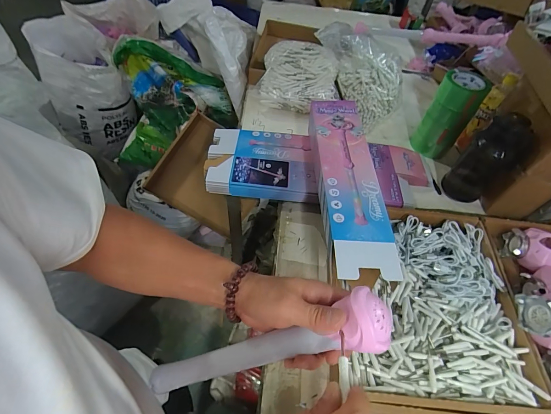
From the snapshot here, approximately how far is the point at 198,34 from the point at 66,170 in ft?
3.654

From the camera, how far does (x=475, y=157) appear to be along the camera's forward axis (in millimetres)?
701

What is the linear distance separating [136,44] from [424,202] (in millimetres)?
1189

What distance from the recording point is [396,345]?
1.694 feet

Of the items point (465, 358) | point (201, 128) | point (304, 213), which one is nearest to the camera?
point (465, 358)

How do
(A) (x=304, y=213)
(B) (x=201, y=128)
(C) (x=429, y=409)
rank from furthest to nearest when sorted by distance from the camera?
(B) (x=201, y=128) → (A) (x=304, y=213) → (C) (x=429, y=409)

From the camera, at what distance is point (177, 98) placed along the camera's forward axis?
1.204 metres

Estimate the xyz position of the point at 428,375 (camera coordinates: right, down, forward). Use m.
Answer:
(0.256, 0.281, 0.495)

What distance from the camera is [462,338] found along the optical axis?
534 mm

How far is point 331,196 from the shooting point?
56.1 centimetres

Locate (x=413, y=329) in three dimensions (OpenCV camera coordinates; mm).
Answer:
(252, 225, 543)

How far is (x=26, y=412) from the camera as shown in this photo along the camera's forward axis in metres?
0.181

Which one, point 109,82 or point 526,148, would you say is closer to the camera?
point 526,148

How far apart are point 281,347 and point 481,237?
23.07 inches

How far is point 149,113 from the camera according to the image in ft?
3.810

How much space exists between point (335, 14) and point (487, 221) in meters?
1.208

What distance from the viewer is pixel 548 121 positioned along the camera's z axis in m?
0.608

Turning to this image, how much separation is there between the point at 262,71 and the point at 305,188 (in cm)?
47.9

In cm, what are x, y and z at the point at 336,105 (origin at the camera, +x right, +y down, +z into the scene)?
(15.2, -25.2, 74.2)

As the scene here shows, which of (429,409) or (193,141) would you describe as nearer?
(429,409)

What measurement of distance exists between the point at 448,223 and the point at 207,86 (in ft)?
3.403

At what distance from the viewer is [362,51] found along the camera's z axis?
33.38 inches

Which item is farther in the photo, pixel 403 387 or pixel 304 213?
pixel 304 213
